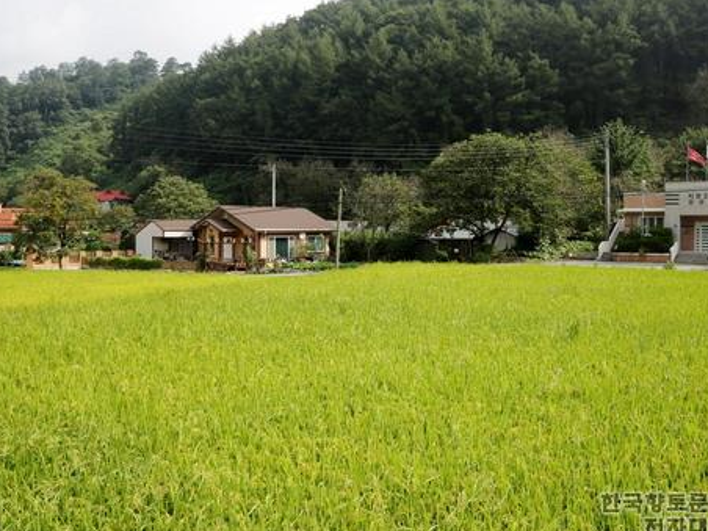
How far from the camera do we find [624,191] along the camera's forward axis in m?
34.8

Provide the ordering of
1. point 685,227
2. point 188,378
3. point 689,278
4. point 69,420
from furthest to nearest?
point 685,227, point 689,278, point 188,378, point 69,420

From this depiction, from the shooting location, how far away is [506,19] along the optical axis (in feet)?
174

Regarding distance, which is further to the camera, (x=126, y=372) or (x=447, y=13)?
(x=447, y=13)

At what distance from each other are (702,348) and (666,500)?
14.3 ft

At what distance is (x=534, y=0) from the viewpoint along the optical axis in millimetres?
56855

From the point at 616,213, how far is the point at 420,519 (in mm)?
35538

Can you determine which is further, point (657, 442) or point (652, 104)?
point (652, 104)

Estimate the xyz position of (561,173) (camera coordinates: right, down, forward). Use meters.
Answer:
(11.54, -5.15, 33.26)

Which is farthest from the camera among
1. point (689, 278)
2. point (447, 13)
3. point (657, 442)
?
point (447, 13)

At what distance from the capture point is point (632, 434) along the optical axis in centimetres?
381

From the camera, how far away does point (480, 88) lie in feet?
159

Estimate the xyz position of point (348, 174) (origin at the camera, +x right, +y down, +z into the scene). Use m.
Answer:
(-0.44, -7.54, 49.82)

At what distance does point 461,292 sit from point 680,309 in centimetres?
452

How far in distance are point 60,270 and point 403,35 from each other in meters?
39.5

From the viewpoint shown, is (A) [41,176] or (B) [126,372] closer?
(B) [126,372]

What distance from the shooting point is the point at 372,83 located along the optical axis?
178 feet

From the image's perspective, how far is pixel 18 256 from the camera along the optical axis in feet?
113

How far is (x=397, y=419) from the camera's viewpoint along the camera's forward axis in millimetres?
4225

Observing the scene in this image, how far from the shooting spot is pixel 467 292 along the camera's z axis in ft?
43.0

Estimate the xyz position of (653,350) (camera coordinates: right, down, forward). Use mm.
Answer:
(3254, 914, 6535)

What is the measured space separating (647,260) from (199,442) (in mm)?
28088

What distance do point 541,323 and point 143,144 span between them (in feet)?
213
